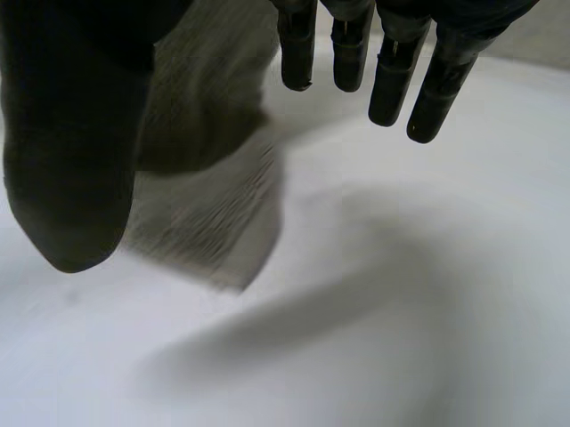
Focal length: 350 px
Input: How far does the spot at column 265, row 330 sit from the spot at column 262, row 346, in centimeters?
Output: About 1.1 cm apart.
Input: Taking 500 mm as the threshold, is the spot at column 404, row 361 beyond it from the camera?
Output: no
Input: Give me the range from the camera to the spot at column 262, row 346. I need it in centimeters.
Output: Somewhere near 23.3 cm.
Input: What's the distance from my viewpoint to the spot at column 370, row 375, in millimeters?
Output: The camera is 215 mm from the spot at column 370, row 375.
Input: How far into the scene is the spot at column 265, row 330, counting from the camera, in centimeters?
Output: Roughly 24.0 cm.
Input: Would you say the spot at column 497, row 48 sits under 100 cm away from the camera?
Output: yes
